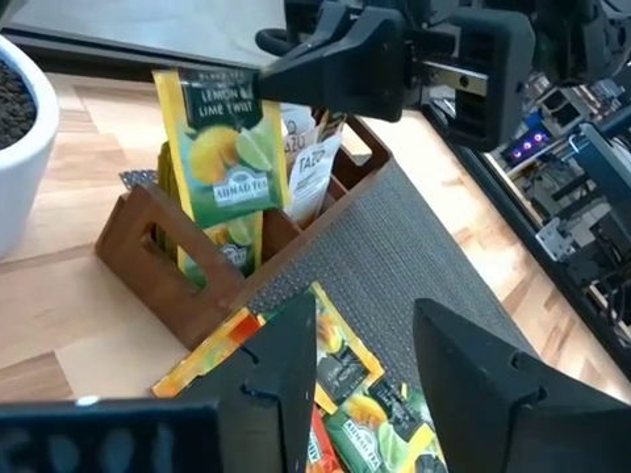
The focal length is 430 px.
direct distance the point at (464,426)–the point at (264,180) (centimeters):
18.4
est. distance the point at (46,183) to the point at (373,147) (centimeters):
25.5
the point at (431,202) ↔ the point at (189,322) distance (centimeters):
38.6
